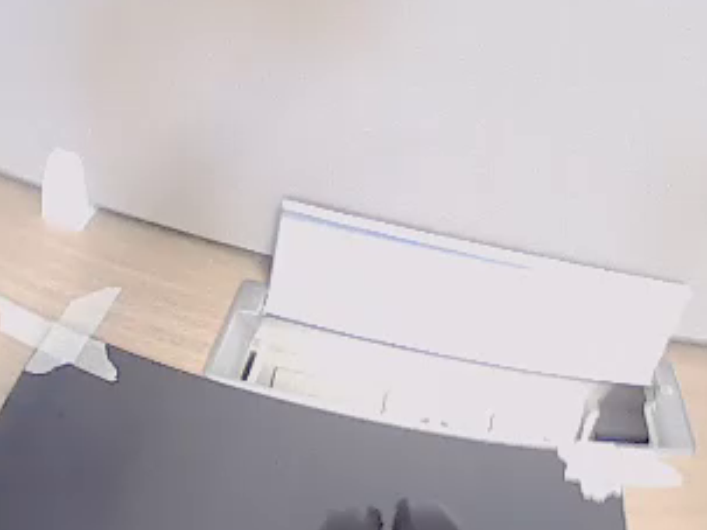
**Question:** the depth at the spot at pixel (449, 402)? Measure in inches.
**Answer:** 18.5 in

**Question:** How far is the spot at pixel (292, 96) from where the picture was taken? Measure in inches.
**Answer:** 17.0 in

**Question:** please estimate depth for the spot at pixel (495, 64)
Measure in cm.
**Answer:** 39.6 cm

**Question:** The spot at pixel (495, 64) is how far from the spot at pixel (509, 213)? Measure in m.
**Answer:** 0.110 m

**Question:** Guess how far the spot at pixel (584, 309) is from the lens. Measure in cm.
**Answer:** 47.0 cm

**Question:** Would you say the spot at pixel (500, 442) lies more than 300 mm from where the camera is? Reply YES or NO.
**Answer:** YES

